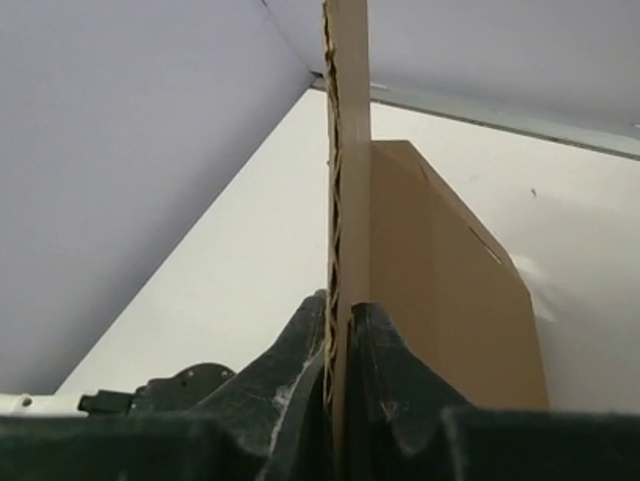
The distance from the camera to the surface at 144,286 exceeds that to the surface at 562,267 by 41.8 centimeters.
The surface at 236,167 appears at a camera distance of 109.4 centimeters.
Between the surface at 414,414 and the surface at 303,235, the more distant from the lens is the surface at 303,235.
